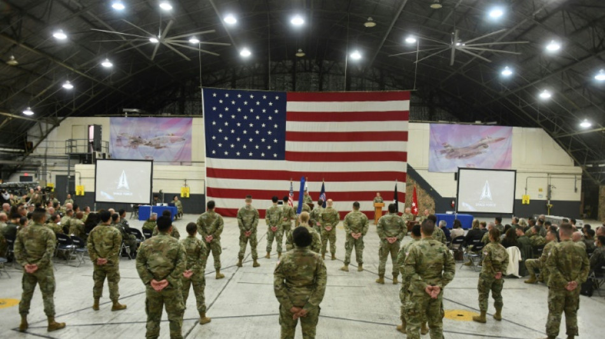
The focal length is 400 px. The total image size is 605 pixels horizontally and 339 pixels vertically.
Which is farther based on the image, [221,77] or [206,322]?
[221,77]

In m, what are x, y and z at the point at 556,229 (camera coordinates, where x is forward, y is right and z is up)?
(9.32, 5.93, -1.41)

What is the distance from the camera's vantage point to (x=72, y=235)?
9.37 metres

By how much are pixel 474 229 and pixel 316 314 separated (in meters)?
7.63

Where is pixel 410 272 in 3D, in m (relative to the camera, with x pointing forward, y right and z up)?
(4.55, 1.23, -1.17)

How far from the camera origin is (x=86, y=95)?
23.3 metres

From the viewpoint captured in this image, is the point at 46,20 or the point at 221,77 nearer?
the point at 46,20

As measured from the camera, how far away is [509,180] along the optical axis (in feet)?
35.2

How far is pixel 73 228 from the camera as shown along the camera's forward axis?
9.79 meters

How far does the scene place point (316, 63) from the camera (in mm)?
27688

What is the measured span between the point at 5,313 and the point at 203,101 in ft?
35.4

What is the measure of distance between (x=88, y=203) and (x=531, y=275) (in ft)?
71.6

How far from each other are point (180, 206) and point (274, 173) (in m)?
5.59

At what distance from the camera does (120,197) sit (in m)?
10.2

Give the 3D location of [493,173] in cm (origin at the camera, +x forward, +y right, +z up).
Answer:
(1077, 516, -12)

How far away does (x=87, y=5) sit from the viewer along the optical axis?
14.7 m

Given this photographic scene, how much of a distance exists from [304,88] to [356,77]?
3656 millimetres

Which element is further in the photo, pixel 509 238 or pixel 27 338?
pixel 509 238

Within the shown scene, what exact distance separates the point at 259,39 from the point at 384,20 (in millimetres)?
7651

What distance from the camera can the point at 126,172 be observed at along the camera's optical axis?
10.2 m

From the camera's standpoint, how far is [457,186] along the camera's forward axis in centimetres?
1059

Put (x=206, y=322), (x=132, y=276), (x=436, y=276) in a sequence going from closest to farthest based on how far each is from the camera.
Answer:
(x=436, y=276) → (x=206, y=322) → (x=132, y=276)

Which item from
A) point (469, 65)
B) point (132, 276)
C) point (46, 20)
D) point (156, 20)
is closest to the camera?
point (132, 276)
